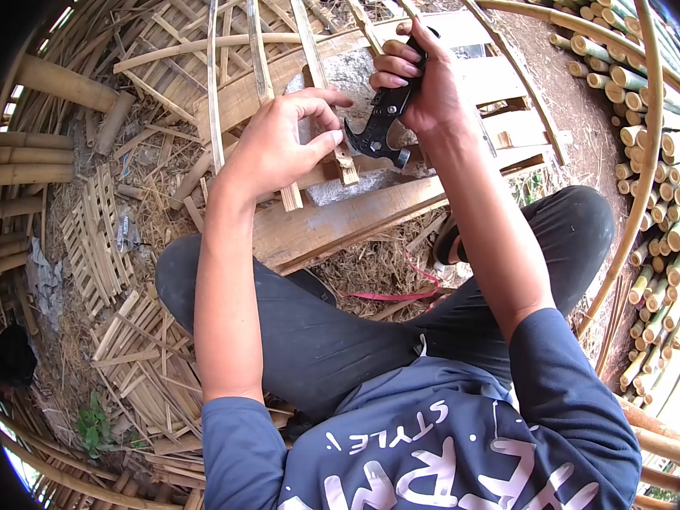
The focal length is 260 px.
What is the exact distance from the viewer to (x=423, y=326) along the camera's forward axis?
1.330ft

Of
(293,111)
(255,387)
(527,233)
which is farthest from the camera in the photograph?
(255,387)

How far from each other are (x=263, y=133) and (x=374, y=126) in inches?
4.23

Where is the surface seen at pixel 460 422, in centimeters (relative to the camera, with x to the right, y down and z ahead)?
(11.8, 16.9, 20.3)

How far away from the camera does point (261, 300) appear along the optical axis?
1.110 feet

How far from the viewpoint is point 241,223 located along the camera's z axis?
0.732ft

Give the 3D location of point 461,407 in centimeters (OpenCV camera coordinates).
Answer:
(13.0, 16.6, 22.6)

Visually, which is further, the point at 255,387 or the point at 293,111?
the point at 255,387

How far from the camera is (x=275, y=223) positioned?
397mm

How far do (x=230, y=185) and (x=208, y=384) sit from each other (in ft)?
0.711

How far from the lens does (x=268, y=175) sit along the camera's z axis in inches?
8.13

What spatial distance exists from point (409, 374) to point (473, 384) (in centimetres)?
9.3

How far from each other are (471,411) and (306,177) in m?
0.315

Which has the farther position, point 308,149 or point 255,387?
point 255,387

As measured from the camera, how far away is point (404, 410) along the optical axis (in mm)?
283

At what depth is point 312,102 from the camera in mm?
214

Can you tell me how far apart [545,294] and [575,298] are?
4.43 inches

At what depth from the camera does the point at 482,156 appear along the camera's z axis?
0.220 meters

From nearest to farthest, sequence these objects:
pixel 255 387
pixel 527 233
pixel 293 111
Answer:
1. pixel 293 111
2. pixel 527 233
3. pixel 255 387

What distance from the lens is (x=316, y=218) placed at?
0.393 meters

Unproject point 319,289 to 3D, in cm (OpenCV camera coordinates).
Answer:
(-5.2, 8.7, 65.3)

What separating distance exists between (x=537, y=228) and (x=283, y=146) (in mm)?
361
